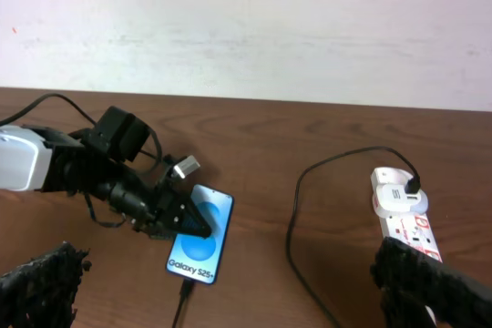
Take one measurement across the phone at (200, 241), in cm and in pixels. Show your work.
Actual span ≈ 15.2 cm
Edges: (189, 277), (217, 191)
Apparent span = √((217 - 189)² + (277 - 191)²) = 90 px
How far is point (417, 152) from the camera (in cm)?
56.4
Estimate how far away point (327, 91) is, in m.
0.66
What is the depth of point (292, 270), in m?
0.43
